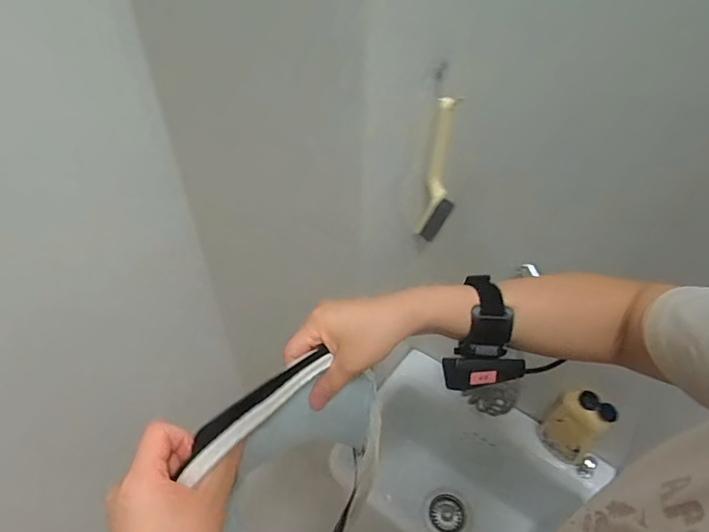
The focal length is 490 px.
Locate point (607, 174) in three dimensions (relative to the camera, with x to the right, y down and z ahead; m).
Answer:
(0.354, -0.129, 0.679)

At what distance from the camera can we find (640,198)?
70.0 centimetres

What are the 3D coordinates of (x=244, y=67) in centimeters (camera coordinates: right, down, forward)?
(-16.5, -30.0, 73.2)

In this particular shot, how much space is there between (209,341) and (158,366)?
12.5 centimetres

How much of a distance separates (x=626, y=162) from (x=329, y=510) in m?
0.995

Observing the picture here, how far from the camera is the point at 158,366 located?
1.114m

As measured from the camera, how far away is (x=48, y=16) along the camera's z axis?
682 mm

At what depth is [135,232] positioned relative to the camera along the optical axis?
966 mm

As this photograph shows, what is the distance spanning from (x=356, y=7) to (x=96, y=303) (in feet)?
2.712

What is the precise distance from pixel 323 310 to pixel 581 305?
21.9cm

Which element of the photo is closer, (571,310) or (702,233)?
(571,310)

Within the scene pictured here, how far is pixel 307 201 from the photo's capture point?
2.990 feet

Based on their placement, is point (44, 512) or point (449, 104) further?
point (44, 512)

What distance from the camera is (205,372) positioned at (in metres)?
1.146

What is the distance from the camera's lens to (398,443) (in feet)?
3.599

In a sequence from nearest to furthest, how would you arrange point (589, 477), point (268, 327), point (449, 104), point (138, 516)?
point (138, 516), point (449, 104), point (589, 477), point (268, 327)

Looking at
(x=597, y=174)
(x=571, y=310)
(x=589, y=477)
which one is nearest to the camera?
(x=571, y=310)

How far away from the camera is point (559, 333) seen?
418 mm

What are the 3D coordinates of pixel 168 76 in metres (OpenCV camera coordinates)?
(-0.289, -0.295, 0.755)

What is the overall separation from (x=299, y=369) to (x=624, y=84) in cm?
47.1

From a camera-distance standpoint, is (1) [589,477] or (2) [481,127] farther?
(1) [589,477]

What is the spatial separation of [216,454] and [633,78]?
0.552 meters

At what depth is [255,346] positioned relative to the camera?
1153 mm
